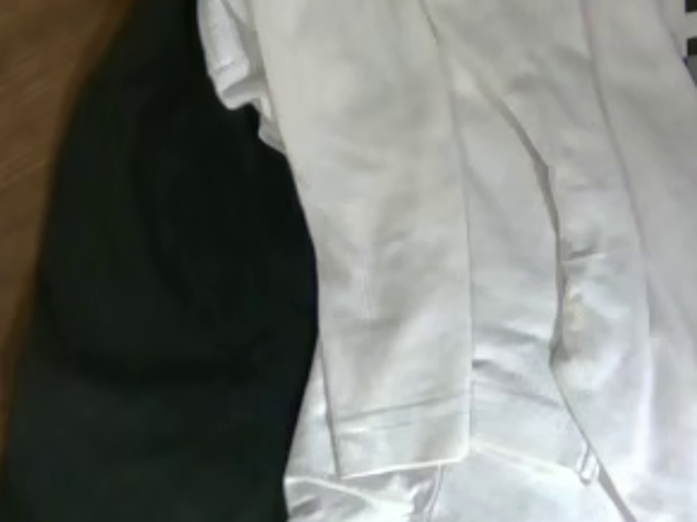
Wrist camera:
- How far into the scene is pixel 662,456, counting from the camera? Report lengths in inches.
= 10.9
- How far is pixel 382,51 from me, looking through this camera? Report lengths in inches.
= 11.0
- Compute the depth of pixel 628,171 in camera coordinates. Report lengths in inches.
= 11.1
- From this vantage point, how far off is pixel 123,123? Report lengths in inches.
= 11.4
